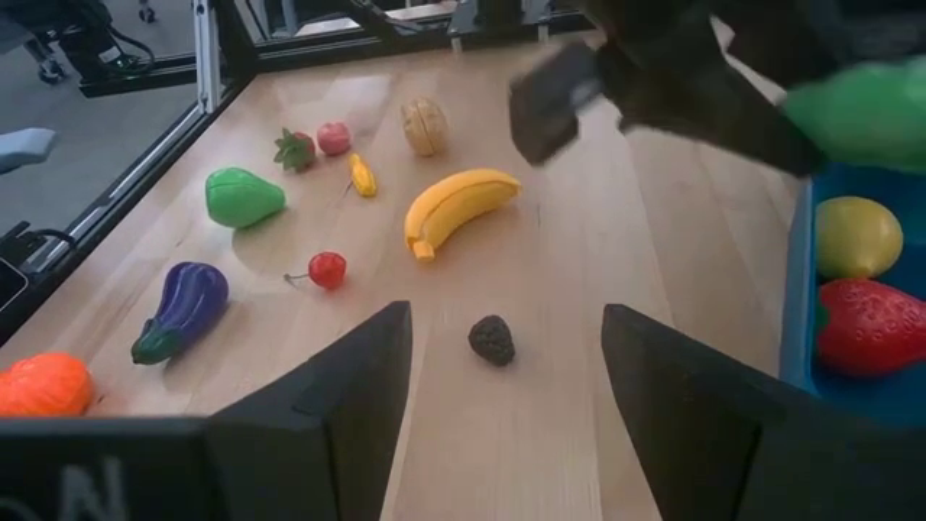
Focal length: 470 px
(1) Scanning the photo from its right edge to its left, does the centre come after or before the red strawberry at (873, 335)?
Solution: After
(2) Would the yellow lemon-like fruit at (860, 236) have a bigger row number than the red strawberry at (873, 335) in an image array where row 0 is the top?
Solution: No
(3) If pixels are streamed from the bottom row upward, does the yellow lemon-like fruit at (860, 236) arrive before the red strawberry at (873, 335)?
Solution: No
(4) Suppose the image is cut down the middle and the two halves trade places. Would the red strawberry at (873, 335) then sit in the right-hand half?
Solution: No
